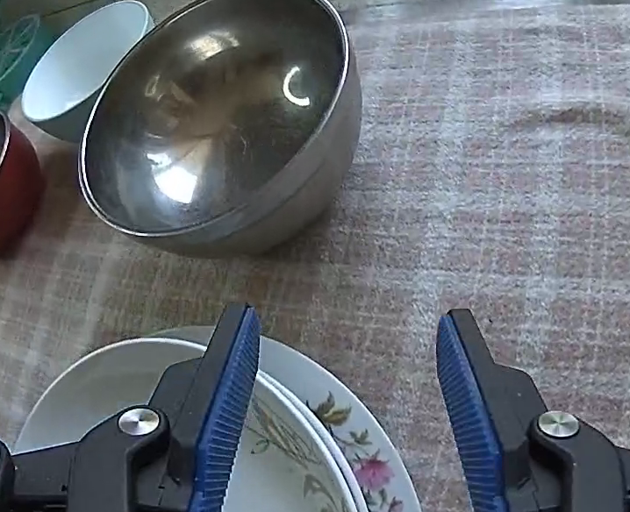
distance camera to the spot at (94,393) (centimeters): 22.8
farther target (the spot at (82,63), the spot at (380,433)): spot at (82,63)
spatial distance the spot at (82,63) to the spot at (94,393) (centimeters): 24.7
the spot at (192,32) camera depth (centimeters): 27.4
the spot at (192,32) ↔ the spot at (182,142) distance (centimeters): 6.1
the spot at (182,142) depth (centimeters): 27.7
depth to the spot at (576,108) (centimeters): 23.5
